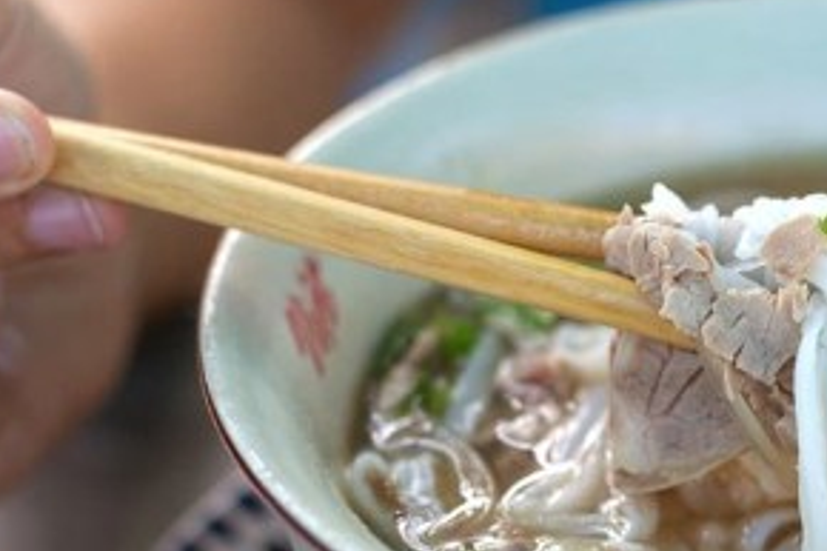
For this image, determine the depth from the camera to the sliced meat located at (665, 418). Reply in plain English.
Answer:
From the look of it, the sliced meat located at (665, 418) is 36.5 cm from the camera.
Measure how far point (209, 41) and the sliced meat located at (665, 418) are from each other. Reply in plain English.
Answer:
The estimated distance from the sliced meat located at (665, 418) to point (209, 41) is 19.2 cm.
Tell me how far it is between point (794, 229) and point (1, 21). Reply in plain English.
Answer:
A straight line from point (794, 229) to point (1, 21) would be 11.4 cm long.
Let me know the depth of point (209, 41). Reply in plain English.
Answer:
From the viewpoint of this photo, point (209, 41) is 53.1 cm away.
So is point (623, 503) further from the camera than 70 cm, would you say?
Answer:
No.
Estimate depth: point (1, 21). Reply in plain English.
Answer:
The depth at point (1, 21) is 40.7 cm.
